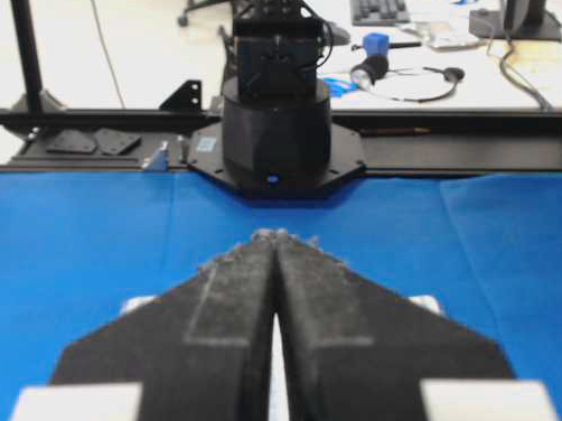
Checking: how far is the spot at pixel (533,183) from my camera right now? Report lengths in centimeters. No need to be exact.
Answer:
77
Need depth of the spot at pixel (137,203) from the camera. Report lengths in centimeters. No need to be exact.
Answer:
72
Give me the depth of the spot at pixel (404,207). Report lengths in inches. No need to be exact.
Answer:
28
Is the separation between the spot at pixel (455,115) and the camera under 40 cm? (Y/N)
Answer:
N
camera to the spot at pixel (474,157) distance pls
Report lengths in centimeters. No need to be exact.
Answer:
81
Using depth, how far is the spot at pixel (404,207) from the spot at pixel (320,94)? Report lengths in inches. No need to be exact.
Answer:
5
